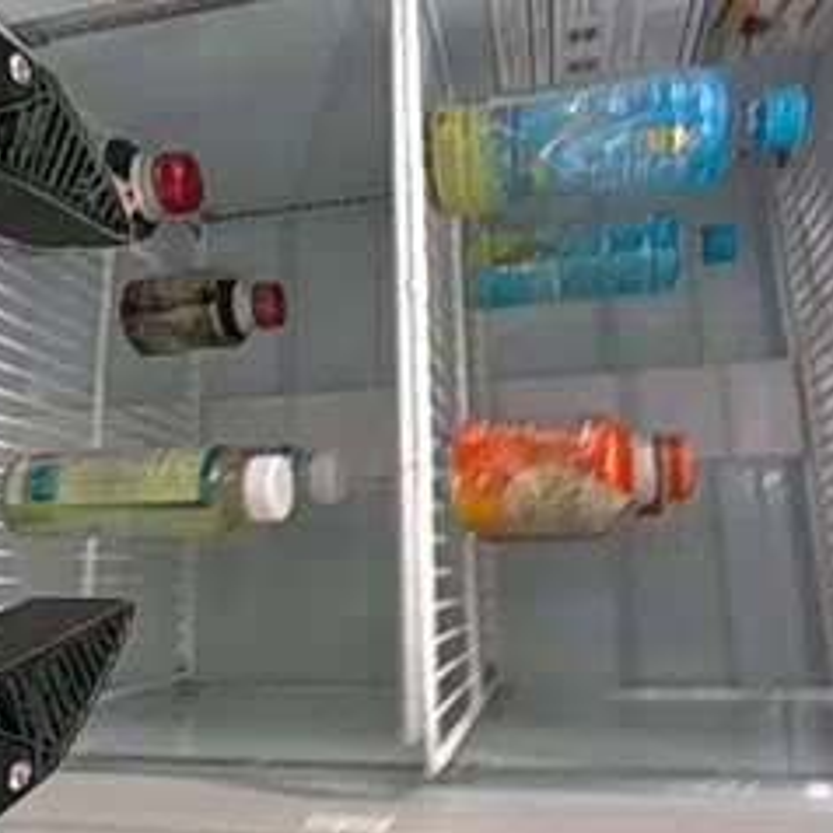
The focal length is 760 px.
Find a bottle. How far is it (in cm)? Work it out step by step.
Position in the image: (197, 491)
Edge pixels: (1, 491), (292, 491)
Apparent size = 292 - 1 = 291 px
True size: about 18.6 cm
Distance = focal length * true size / apparent size = 760 * 18.6 / 291 = 48.6 cm
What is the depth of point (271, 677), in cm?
69.8
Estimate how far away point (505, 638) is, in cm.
67.9
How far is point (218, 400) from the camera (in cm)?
76.4
